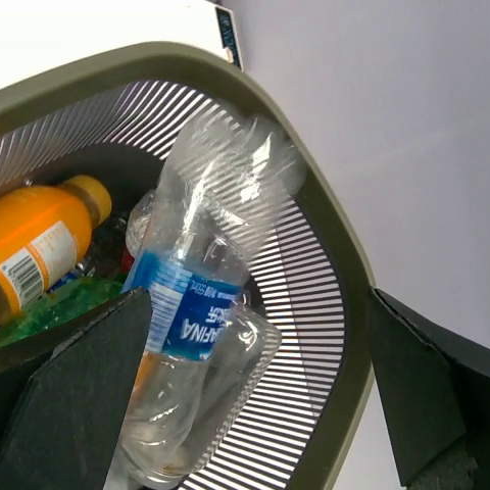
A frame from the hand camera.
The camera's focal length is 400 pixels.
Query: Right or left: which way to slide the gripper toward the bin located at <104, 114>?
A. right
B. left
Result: B
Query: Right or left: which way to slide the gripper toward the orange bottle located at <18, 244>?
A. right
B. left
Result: B
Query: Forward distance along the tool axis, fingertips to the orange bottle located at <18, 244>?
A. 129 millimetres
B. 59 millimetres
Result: B
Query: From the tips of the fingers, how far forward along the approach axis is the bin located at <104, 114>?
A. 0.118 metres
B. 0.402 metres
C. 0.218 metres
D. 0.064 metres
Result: A
